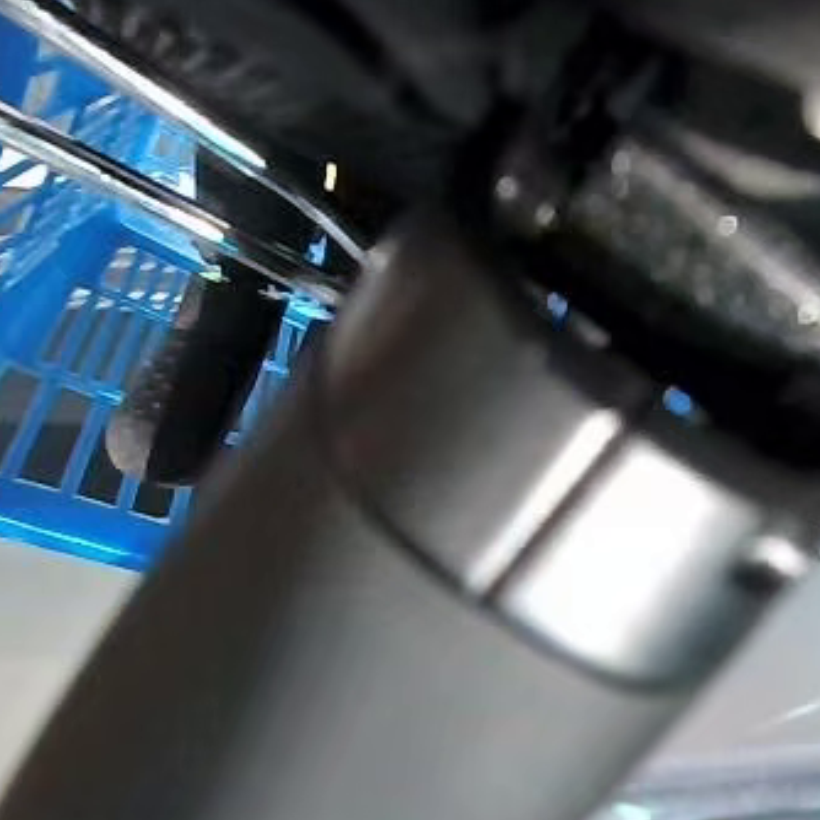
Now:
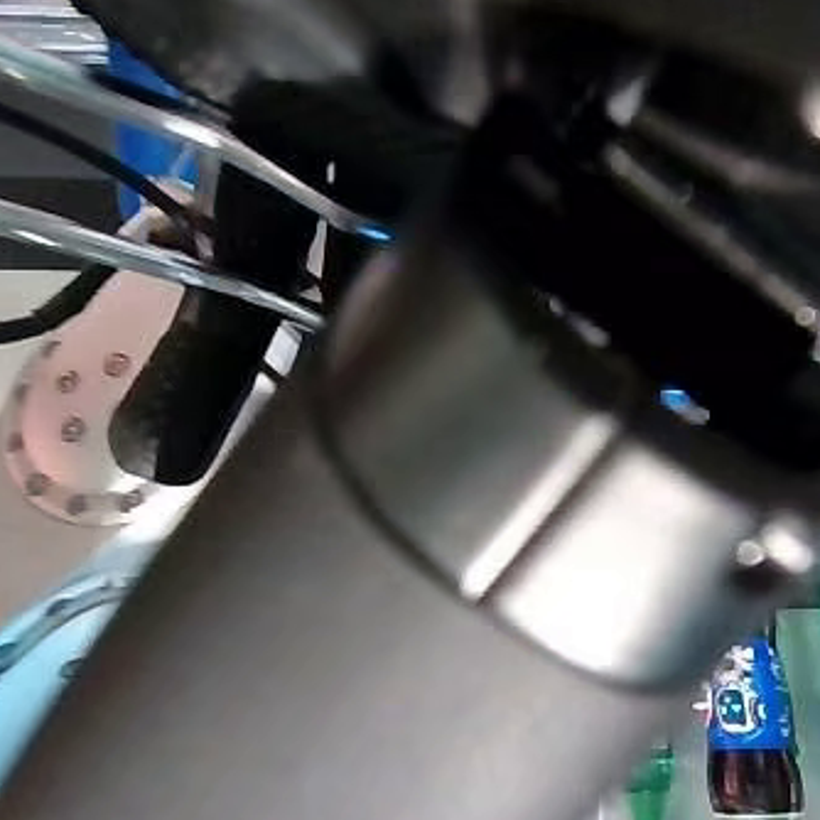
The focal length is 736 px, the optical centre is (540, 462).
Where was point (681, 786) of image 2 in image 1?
out of view
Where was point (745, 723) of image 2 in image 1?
out of view
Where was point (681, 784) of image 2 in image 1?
out of view
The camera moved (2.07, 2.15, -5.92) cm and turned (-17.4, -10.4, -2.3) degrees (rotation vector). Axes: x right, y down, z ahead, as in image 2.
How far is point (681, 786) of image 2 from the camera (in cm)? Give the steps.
In image 1: out of view, so can't triangulate
Estimated depth ≈ 70.9 cm
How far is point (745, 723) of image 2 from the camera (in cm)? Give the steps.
In image 1: out of view, so can't triangulate
Estimated depth ≈ 50.4 cm
